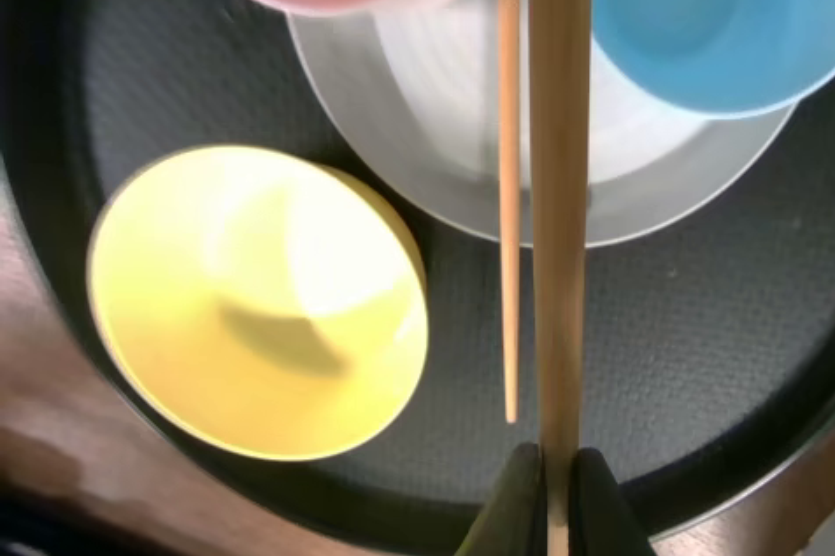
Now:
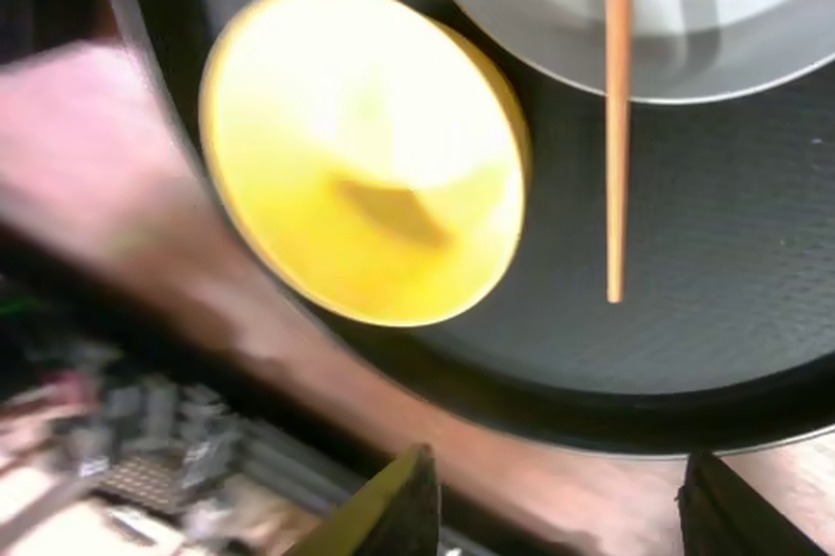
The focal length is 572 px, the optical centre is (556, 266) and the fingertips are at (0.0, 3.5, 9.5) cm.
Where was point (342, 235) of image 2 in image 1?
[228, 367]
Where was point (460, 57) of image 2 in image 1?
[359, 201]
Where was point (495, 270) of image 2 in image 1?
[402, 396]
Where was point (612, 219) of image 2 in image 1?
[508, 344]
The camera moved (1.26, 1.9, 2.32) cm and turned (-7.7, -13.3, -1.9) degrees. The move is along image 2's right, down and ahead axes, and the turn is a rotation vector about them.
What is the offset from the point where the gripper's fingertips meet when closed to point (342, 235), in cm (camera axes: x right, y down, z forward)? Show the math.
In image 1: (228, 367)
Lens distortion: small
Without the rotation = (228, 367) rotated by (7.7, 13.3, 1.9) degrees = (388, 275)
Shift in x = 388 - 342 = 46 px
Pixels from centre = 388 - 556 = -168 px
Depth = (focal length * move right - pixels from centre * move ahead) / shift = (572 * 1.26 - (-168) * 2.32) / 46 = (720.72 - (-389.76)) / 46 = 1110.48 / 46 = 24.1 cm
Right of the camera = (x - centre x) * depth / focal length = (342 - 556) * 24.1 / 572 = -9.0 cm
Down from the camera = (y - centre y) * depth / focal length = (235 - 266) * 24.1 / 572 = -1.3 cm
From the fingertips = (right, down, depth) - fingertips = (-9.0, -1.3, 24.1) - (0.0, 3.5, 9.5) = (-9.0, -4.8, 14.6) cm
Between the fingers? no
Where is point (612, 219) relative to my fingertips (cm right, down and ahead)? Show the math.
In image 1: (508, 344)
Lens distortion: small
Without the rotation = (508, 344) rotated by (7.7, 13.3, 1.9) degrees = (640, 267)
Shift in y = 267 - 219 = 48 px
Pixels from centre = 267 - 266 = 1 px
Depth = (focal length * move down - pixels from centre * move ahead) / shift = (572 * 1.9 - 1 * 2.32) / 48 = (1086.8 - 2.32) / 48 = 1084.48 / 48 = 22.6 cm
Right of the camera = (x - centre x) * depth / focal length = (612 - 556) * 22.6 / 572 = 2.2 cm
Down from the camera = (y - centre y) * depth / focal length = (219 - 266) * 22.6 / 572 = -1.9 cm
From the fingertips = (right, down, depth) - fingertips = (2.2, -1.9, 22.6) - (0.0, 3.5, 9.5) = (2.2, -5.4, 13.1) cm
Between the fingers? no
